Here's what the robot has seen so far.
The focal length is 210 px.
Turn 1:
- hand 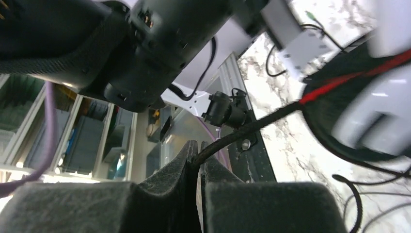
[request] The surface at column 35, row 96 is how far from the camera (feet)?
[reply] 7.3
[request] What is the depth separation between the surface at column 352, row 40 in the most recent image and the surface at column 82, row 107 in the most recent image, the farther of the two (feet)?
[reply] 6.0
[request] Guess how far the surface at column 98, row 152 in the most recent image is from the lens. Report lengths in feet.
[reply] 6.7
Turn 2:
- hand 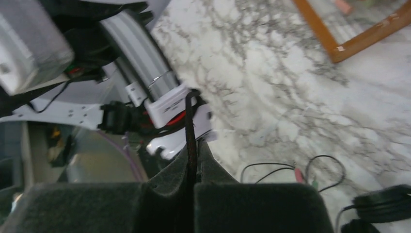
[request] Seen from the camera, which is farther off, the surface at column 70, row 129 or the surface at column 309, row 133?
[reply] surface at column 70, row 129
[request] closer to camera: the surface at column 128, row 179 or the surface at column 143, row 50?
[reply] surface at column 143, row 50
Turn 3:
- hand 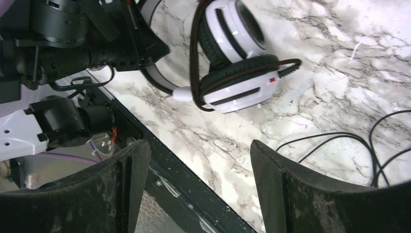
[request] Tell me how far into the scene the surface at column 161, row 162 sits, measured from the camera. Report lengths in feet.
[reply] 1.4
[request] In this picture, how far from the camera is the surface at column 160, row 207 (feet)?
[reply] 1.5
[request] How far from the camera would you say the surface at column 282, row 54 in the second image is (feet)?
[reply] 1.4
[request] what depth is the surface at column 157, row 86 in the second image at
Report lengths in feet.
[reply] 0.6
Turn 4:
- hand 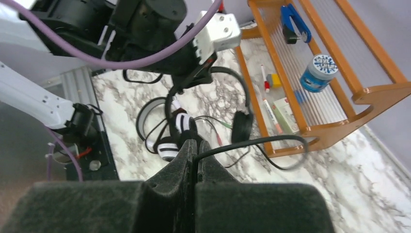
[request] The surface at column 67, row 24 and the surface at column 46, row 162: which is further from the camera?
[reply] surface at column 46, row 162
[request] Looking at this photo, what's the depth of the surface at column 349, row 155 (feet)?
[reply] 2.0
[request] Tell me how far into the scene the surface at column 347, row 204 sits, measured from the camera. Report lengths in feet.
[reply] 1.8
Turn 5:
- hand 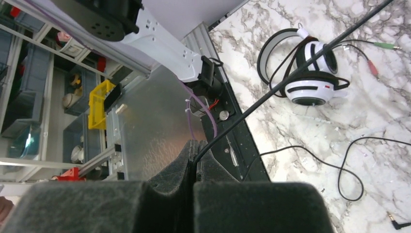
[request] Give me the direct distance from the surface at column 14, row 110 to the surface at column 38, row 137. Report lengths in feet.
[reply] 1.2
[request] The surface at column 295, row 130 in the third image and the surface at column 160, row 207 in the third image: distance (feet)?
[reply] 1.1
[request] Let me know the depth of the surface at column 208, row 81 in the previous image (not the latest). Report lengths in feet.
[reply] 1.4
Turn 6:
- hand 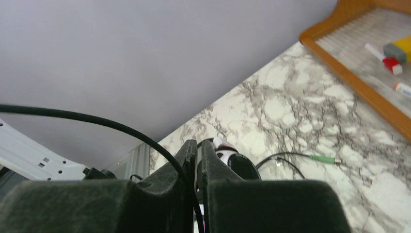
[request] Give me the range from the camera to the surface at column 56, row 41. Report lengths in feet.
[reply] 1.7
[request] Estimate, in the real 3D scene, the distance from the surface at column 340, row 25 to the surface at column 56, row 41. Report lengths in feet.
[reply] 2.4
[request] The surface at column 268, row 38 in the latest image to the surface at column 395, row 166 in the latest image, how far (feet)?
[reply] 1.6
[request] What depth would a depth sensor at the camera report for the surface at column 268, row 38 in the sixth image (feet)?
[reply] 2.1
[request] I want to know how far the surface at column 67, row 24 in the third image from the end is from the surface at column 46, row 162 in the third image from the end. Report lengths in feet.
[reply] 1.7
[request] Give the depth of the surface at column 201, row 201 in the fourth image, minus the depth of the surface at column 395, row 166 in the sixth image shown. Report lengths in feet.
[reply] -0.7
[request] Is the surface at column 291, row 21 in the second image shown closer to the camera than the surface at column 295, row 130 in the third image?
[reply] no
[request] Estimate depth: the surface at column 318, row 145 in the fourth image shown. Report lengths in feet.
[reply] 1.9
